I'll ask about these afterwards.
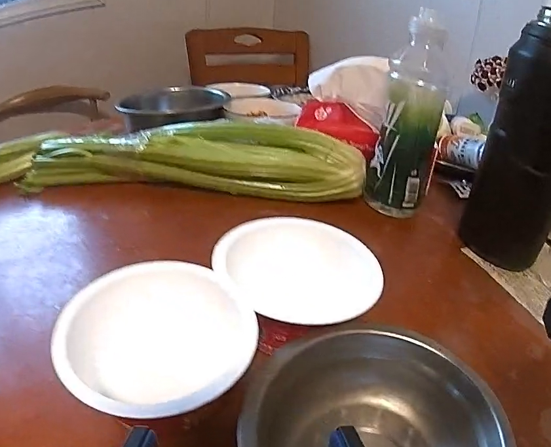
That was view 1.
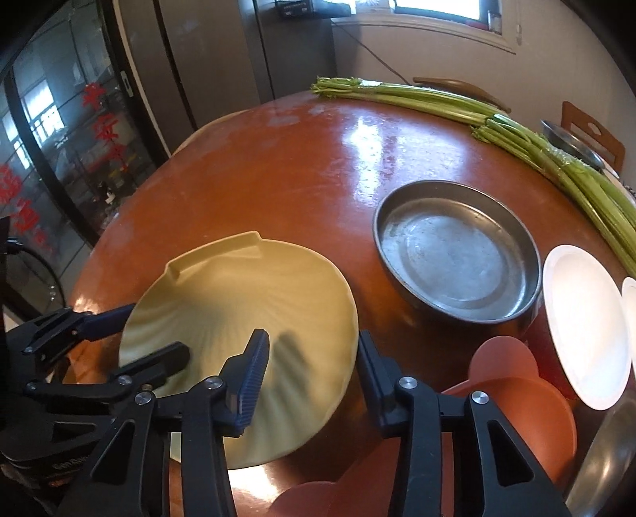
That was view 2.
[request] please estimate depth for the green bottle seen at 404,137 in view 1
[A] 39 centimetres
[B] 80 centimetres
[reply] [A] 39 centimetres
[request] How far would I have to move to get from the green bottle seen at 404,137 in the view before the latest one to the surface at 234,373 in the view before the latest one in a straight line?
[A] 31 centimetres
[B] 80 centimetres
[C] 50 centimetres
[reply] [A] 31 centimetres
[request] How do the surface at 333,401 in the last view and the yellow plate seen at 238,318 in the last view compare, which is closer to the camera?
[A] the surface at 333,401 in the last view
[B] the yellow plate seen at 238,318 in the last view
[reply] [A] the surface at 333,401 in the last view
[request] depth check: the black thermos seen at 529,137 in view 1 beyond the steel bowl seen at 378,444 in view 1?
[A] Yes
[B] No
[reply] [A] Yes
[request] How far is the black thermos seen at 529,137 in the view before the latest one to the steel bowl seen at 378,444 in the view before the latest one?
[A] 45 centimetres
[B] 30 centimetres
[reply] [B] 30 centimetres
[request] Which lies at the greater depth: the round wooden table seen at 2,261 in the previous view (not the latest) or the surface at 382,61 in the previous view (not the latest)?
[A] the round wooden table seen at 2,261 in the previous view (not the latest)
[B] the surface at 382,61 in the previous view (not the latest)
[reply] [B] the surface at 382,61 in the previous view (not the latest)
